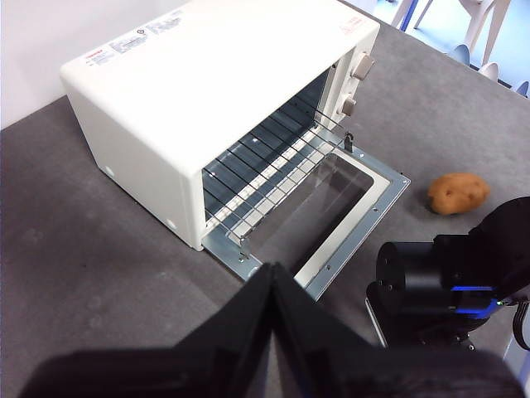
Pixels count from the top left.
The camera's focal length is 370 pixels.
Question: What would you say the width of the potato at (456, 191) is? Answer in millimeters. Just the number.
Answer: 62

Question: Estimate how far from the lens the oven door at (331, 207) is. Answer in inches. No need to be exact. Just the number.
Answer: 23

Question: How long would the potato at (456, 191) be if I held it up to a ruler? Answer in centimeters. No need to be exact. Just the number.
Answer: 9

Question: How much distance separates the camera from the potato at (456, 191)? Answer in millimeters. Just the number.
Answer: 567

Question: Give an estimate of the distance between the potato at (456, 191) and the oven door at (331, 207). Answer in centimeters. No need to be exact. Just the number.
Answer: 19

